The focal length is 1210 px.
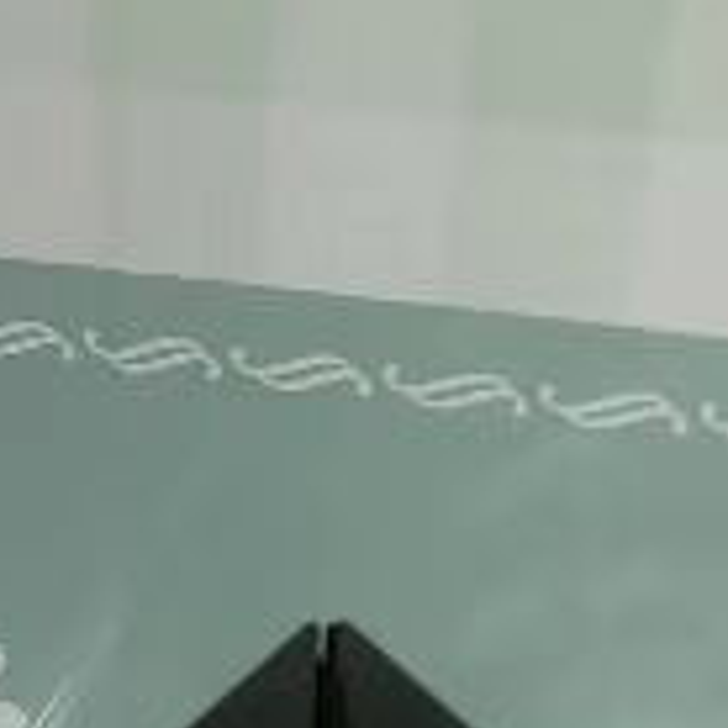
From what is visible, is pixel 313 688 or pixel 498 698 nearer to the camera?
pixel 313 688

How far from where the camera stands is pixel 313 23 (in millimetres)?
269

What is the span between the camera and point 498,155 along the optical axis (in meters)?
0.272

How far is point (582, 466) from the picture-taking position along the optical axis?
0.953 ft

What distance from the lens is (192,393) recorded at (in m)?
0.297

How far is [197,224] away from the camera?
28.5 centimetres

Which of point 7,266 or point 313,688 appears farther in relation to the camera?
point 7,266

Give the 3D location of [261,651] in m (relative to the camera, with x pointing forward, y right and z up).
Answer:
(0.317, -0.027, -0.076)

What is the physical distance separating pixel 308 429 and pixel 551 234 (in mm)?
75

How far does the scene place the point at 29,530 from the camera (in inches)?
12.34

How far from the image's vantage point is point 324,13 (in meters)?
0.268

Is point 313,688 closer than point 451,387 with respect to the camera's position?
Yes

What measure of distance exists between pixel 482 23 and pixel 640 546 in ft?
0.419

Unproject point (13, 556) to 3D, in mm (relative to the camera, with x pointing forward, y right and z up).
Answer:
(316, -93, -51)

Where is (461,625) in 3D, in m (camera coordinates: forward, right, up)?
(0.307, 0.025, -0.067)

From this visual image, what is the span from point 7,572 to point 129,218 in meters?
0.103

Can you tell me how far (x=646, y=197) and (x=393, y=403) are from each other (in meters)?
0.075

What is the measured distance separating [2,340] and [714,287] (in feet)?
0.559

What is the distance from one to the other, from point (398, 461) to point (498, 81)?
0.092 m

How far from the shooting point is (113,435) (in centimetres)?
30.3

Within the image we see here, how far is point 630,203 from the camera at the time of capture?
0.890ft
